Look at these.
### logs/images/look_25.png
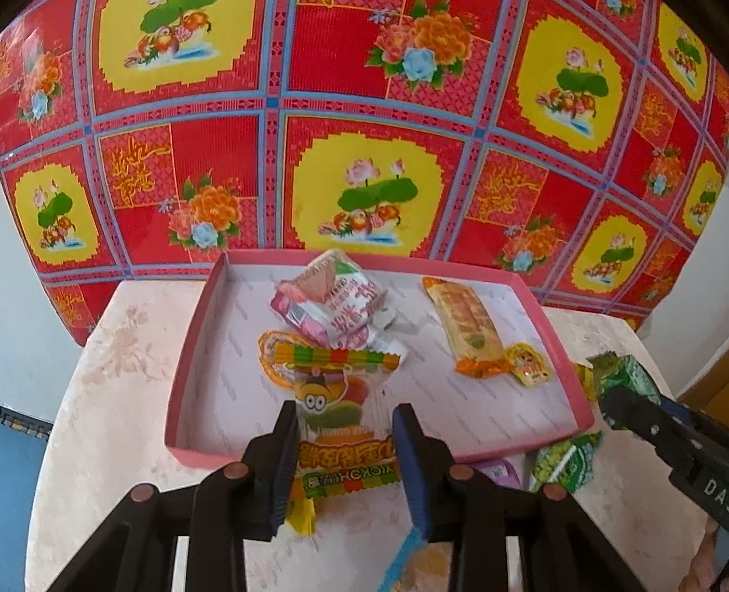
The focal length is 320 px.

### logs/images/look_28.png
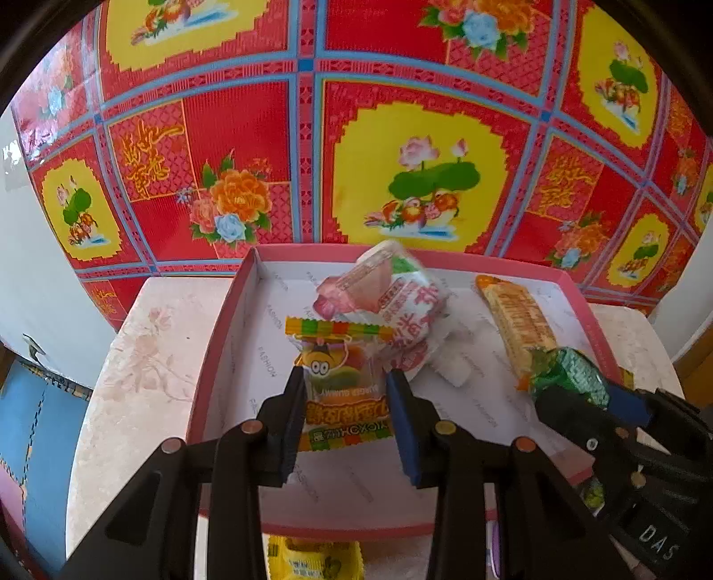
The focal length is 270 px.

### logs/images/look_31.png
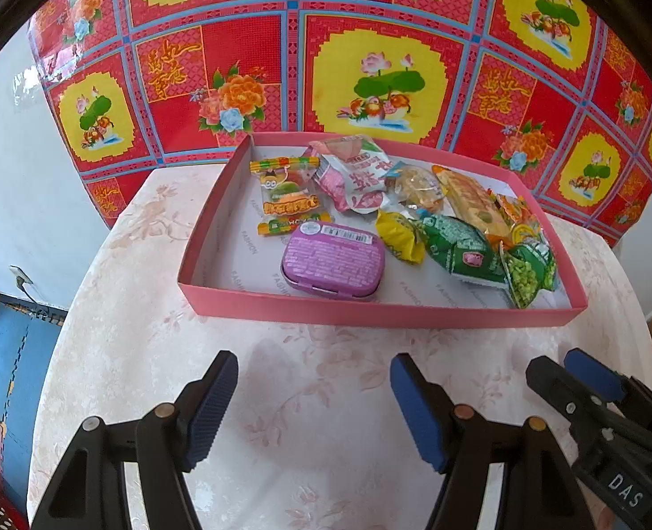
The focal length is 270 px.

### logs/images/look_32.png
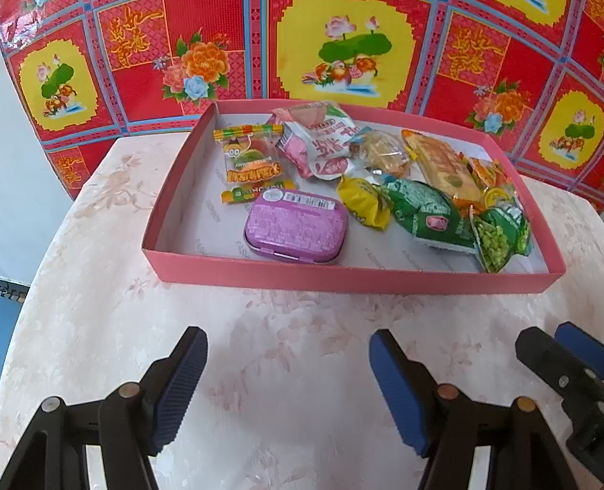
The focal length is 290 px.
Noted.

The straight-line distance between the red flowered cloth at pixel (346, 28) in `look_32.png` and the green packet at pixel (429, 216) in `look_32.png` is 0.160 m.
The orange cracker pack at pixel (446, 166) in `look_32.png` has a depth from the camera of 0.206 m.
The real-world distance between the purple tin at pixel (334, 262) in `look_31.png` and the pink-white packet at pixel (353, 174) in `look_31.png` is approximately 0.066 m.
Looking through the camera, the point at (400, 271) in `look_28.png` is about 0.164 m away.
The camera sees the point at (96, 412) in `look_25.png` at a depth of 0.143 m.
